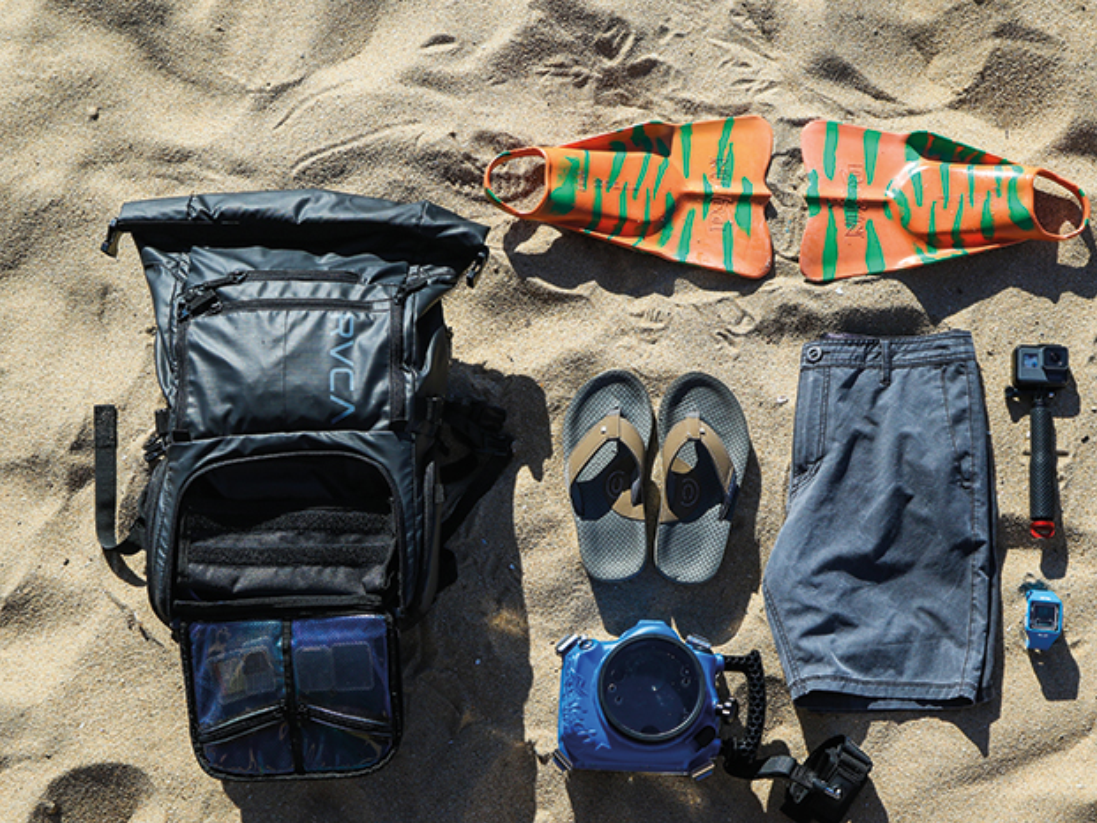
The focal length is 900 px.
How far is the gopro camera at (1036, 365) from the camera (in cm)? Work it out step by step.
Edge pixels: (1012, 367), (1069, 368)
Real span ≈ 19.5 cm
Apparent span = √((1069 - 1012)² + (368 - 367)²) = 57 px
Depth = focal length · real span / apparent span = 900 · 19.5 / 57 = 307.9 cm
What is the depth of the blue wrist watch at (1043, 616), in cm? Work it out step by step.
Edge pixels: (1044, 589), (1042, 651)
Real span ≈ 20.6 cm
Apparent span = √((1044 - 1042)² + (651 - 589)²) = 62 px
Depth = focal length · real span / apparent span = 900 · 20.6 / 62 = 299.0 cm
